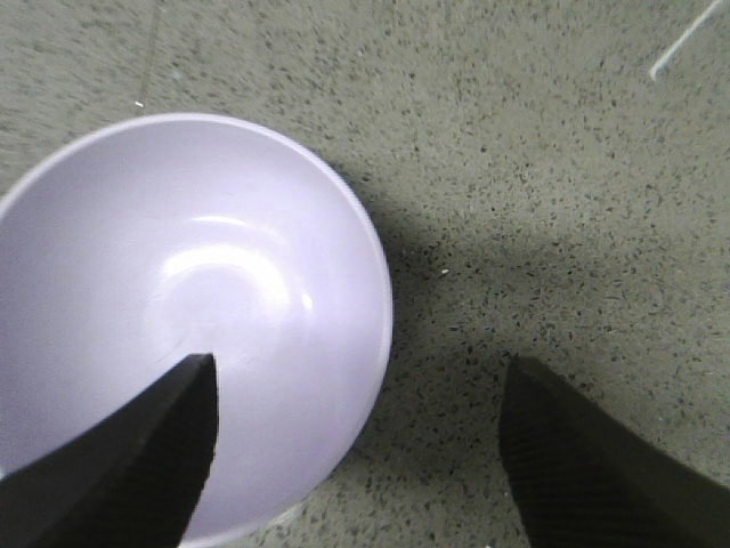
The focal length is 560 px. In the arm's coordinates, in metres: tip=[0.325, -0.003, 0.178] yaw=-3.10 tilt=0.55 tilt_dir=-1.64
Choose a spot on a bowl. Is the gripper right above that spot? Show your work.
Bowl: pixel (171, 236)
Where the gripper would land: (346, 382)
Error right in the image ≈ -0.068 m
Error up in the image ≈ 0.053 m
Image right, in the arm's axes = (cos(yaw), sin(yaw)) = (cos(-3.10), sin(-3.10)) = (-0.999, -0.042)
Image up, in the arm's axes = (-sin(yaw), cos(yaw)) = (0.042, -0.999)
Move = error right × image right + error up × image up = -0.068 × (-0.999, -0.042) + 0.053 × (0.042, -0.999) = (0.070, -0.050) m
Target = tip + move = (0.325, -0.003) + (0.070, -0.050) = (0.395, -0.053) m
Length of the move = √(0.070² + (-0.050)²) = 0.086 m
Lined up (within 0.02 m)? 0.086 ≥ 0.02, so no
